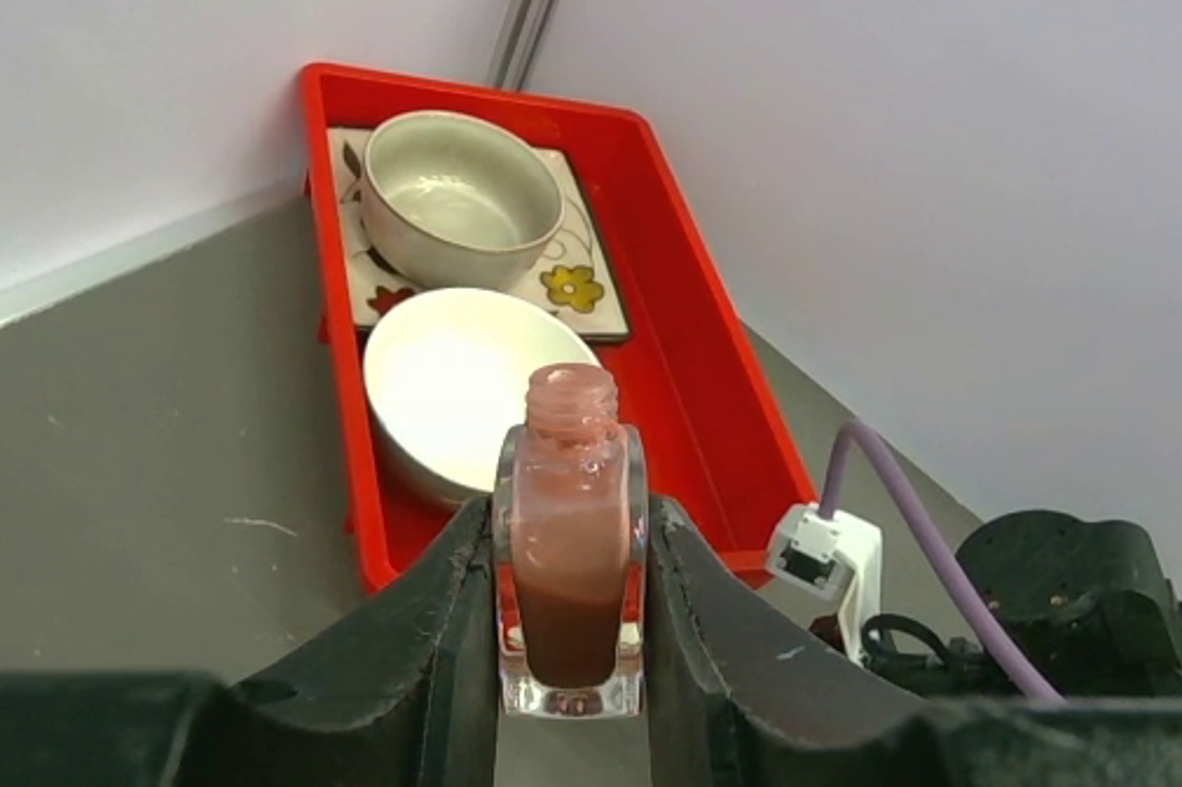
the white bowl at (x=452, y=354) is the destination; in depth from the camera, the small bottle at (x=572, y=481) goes farther
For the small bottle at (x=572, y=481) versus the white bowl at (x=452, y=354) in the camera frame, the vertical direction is down.
